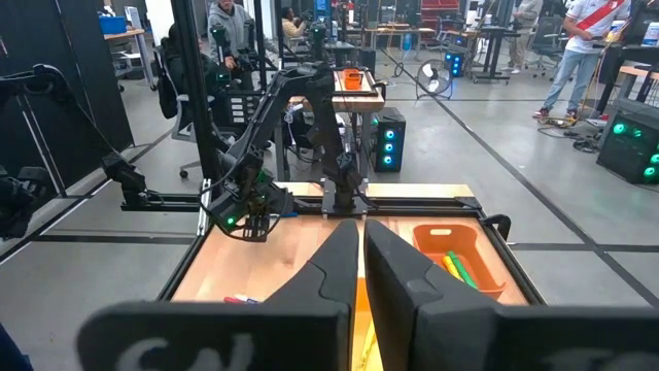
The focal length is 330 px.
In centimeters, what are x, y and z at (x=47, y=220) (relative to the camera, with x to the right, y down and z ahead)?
(-197.6, 24.2, 233.6)

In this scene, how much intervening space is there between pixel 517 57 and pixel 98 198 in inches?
232.18

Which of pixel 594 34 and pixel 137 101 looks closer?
pixel 594 34

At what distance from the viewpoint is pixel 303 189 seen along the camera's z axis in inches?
39.20

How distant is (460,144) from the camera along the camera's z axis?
10.969 ft

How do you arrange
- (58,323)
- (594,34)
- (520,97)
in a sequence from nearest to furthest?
(58,323) < (594,34) < (520,97)

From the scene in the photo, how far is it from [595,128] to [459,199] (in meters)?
3.582

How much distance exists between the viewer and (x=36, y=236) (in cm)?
217.4

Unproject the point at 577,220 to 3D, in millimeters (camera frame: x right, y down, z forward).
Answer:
(1647, 228, 2197)

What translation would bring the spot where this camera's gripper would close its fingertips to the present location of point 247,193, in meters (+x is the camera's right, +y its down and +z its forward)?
(-0.177, -0.003, 0.583)

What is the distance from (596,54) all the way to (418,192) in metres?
3.649

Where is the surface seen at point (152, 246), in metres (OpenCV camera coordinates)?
(-1.090, 0.380, 2.070)

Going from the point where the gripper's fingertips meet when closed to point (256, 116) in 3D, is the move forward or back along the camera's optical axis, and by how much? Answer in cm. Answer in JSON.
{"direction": "forward", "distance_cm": 57.4}

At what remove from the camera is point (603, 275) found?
1756mm

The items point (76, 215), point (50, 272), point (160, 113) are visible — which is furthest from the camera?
point (160, 113)

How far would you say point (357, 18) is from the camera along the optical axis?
4392 mm

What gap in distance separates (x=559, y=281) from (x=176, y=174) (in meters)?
2.788

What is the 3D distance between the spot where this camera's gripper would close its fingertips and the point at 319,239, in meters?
0.723

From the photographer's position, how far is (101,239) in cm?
213.9

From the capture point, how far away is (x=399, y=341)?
72mm

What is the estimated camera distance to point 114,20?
13.873ft

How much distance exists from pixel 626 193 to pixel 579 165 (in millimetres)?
494

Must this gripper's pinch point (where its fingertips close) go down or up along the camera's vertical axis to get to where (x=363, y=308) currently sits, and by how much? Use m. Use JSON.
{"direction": "down", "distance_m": 0.213}

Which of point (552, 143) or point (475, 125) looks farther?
point (475, 125)

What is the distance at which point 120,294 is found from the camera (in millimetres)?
1726

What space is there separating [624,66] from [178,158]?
13.905 ft

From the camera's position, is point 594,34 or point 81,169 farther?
point 594,34
